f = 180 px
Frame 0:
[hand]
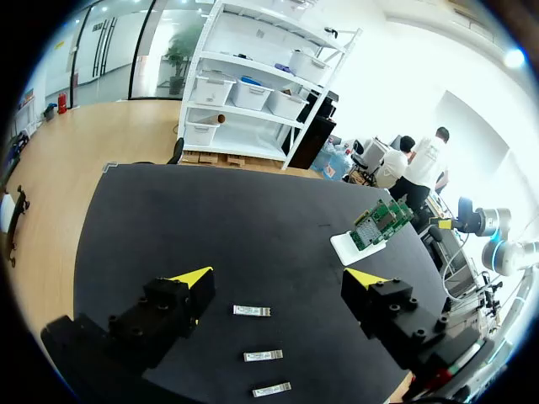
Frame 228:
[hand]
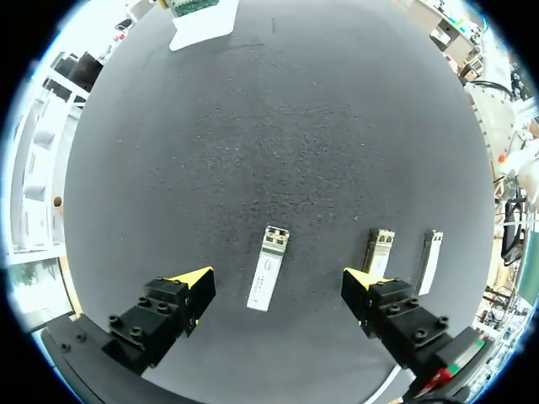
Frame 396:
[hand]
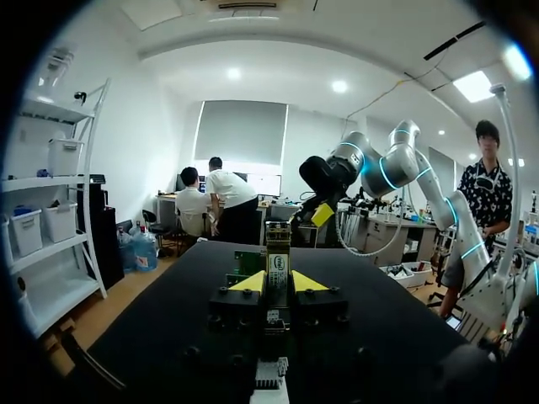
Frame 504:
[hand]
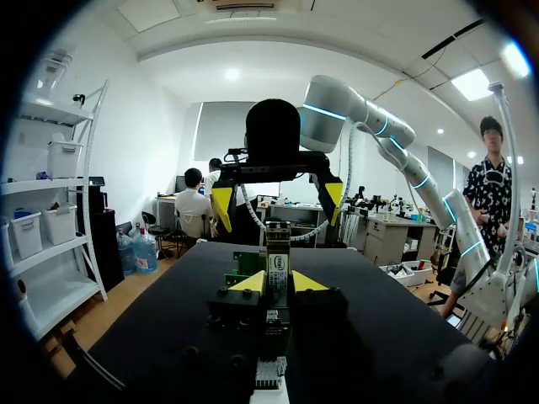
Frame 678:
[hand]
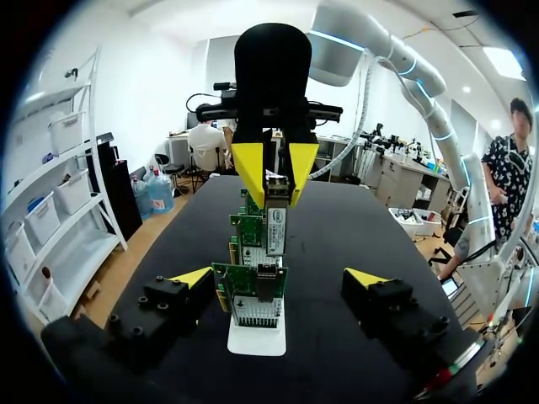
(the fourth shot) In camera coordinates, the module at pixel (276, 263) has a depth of 11.0 cm.
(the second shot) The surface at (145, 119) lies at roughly 11.7 cm from the camera.
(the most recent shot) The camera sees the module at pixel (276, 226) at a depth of 12.8 cm.
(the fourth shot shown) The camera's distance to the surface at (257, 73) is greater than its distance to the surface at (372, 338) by 175.4 cm.
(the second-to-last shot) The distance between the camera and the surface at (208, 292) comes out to 35.6 cm.
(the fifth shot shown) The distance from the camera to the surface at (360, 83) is 228.0 cm.
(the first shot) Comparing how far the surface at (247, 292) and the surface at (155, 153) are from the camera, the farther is the surface at (155, 153).
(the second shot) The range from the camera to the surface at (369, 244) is 10.8 cm.
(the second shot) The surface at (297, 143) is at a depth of 11.3 cm.
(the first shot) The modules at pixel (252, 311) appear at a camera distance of 22.9 cm.
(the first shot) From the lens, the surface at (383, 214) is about 32.4 cm away.
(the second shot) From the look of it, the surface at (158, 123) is 11.6 cm from the camera.
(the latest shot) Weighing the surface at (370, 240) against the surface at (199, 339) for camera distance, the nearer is the surface at (199, 339).
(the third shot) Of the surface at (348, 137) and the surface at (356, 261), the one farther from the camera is the surface at (356, 261).
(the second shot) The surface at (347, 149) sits 11.3 cm from the camera.
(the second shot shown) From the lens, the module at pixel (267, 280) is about 10.2 cm away.
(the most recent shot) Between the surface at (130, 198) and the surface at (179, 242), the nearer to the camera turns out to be the surface at (179, 242).
